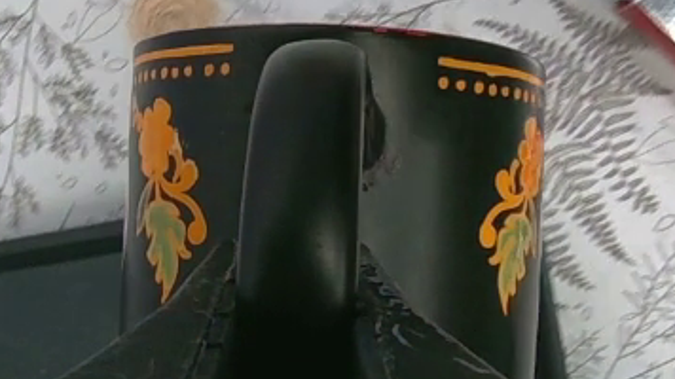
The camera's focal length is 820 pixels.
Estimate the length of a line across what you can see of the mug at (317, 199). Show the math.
Physical span ≈ 9.2 cm
Edge pixels: (129, 188), (539, 214)
Span in the image = √((539 - 129)² + (214 - 188)²) = 411 px
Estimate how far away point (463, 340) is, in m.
0.17
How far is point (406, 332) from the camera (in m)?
0.10
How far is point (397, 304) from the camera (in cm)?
11.2
